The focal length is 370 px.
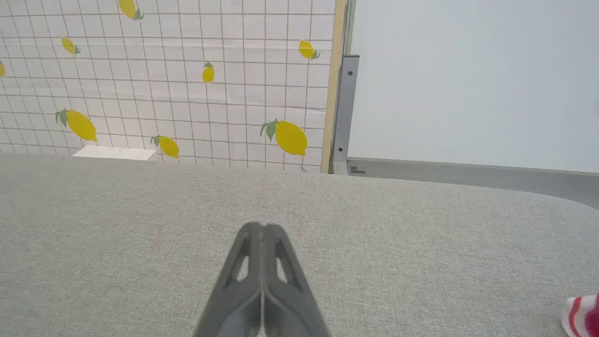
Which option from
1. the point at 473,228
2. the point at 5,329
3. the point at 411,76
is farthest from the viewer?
the point at 411,76

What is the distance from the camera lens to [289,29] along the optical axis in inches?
33.30

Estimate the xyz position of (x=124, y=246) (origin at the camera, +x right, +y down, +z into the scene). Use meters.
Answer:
(-0.150, 0.067, 0.299)

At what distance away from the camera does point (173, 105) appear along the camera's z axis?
3.073 ft

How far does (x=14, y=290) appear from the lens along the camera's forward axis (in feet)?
0.801

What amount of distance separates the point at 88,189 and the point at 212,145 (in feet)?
2.001

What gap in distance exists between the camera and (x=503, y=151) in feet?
3.641

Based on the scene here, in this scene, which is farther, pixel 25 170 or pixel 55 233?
pixel 25 170

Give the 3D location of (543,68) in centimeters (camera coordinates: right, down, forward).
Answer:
(59.5, -24.3, 100.2)

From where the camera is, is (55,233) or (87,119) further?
(87,119)

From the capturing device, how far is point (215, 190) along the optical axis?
0.400 meters

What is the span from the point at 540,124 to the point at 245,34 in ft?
2.661

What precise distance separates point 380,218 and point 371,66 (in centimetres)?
72.1

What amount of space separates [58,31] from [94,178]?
0.680 metres

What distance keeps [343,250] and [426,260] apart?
67 mm

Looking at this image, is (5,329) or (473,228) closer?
(5,329)

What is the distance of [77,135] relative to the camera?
0.993 metres

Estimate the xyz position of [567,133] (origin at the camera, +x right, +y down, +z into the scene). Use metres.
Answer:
(0.706, -0.089, 1.076)

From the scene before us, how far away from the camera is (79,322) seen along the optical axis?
0.227m

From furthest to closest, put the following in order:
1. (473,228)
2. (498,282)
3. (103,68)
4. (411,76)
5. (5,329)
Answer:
(411,76) > (103,68) > (473,228) > (498,282) > (5,329)

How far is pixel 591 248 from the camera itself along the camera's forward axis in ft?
1.172

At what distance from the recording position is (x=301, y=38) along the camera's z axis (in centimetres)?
85.2

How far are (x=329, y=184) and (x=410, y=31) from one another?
2.239ft
